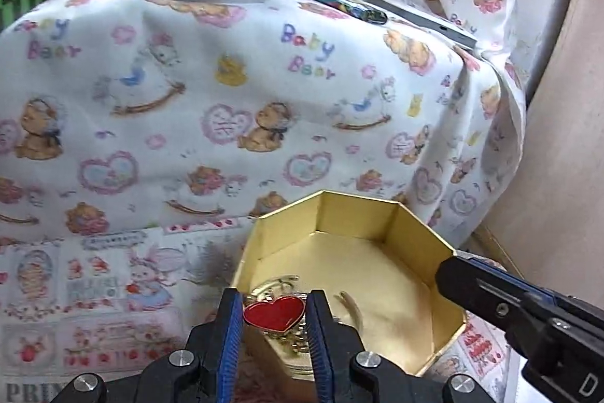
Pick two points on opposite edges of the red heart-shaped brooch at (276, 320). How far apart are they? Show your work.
Actual size: about 1.3 cm
Edge pixels: (272, 301), (279, 332)
Size in pixels = sqrt((279 - 272)^2 + (332 - 301)^2) = 32 px
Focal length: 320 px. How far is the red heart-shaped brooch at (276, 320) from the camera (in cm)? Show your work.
Depth = focal length * actual size / size in pixels = 320 * 1.3 / 32 = 13.0 cm
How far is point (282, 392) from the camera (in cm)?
14.3
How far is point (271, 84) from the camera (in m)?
0.159
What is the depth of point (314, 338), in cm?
9.6
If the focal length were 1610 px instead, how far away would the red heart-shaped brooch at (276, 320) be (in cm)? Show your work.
Depth = focal length * actual size / size in pixels = 1610 * 1.3 / 32 = 65.4 cm
